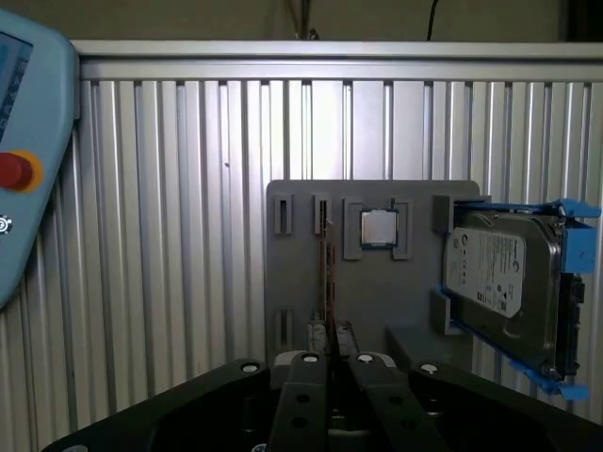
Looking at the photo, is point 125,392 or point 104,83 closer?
point 104,83

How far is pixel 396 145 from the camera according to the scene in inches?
14.13

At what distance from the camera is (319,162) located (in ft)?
1.175

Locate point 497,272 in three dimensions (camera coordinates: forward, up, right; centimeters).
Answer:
(27.1, -3.1, 14.3)

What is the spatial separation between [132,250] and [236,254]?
3.98 inches

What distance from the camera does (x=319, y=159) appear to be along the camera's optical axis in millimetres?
358

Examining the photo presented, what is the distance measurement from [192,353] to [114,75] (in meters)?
0.277

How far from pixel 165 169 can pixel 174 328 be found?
156 mm

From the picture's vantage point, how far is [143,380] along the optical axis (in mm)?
370

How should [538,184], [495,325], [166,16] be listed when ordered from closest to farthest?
1. [495,325]
2. [538,184]
3. [166,16]

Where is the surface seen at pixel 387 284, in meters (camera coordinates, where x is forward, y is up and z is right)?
(0.363, -0.053, 0.083)

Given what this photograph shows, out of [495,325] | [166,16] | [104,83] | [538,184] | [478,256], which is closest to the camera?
[495,325]

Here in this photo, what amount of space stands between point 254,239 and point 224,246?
3.0cm

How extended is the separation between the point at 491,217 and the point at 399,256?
0.093m

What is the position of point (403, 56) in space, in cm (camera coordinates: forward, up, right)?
(35.0, 16.5, 9.6)

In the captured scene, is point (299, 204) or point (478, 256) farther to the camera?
point (299, 204)

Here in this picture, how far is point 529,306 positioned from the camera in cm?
23.7

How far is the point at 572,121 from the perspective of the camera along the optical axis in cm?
36.4

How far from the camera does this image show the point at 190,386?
0.100 m

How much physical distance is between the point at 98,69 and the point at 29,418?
1.153ft

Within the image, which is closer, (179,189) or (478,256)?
(478,256)

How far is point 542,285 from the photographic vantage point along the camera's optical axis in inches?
8.93

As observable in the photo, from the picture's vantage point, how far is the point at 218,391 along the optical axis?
0.324 feet
